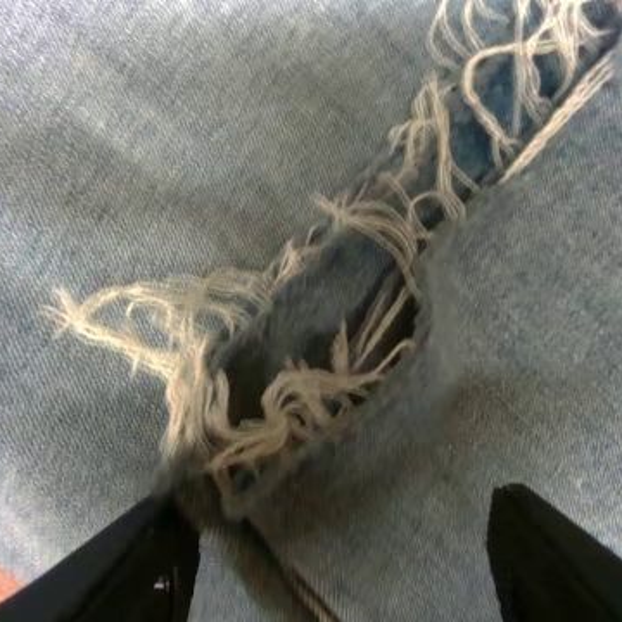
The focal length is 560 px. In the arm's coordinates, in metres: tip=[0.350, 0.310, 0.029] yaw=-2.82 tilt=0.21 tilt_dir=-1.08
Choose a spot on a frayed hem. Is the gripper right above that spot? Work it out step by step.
Frayed hem: at (315, 353)
Going straight down, the gripper lands at: (346, 444)
Offset right in the picture ≈ -0.007 m
Offset up in the picture ≈ 0.019 m
Picture right, in the arm's axes = (cos(yaw), sin(yaw)) = (cos(-2.82), sin(-2.82)) = (-0.949, -0.316)
Picture up, in the arm's axes = (-sin(yaw), cos(yaw)) = (0.316, -0.949)
Move = offset right · picture right + offset up · picture up = -0.007 · (-0.949, -0.316) + 0.019 · (0.316, -0.949) = (0.013, -0.016) m
Target = tip + move = (0.350, 0.310) + (0.013, -0.016) = (0.363, 0.294) m
Distance to move = √(0.013² + (-0.016)²) = 0.021 m
Lined up (within 0.02 m)? 0.021 ≥ 0.02, so no
